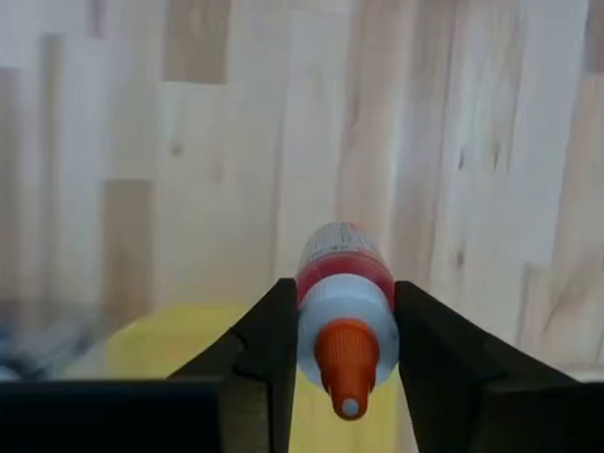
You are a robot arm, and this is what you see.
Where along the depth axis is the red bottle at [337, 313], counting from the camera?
I'd say 91 millimetres.
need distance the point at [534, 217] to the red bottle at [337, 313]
That's roughly 286 millimetres.
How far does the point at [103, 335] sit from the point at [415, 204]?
Around 264 millimetres, point to point.
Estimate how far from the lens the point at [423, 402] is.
Maybe 80 millimetres.
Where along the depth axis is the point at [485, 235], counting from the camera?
318 millimetres or so.
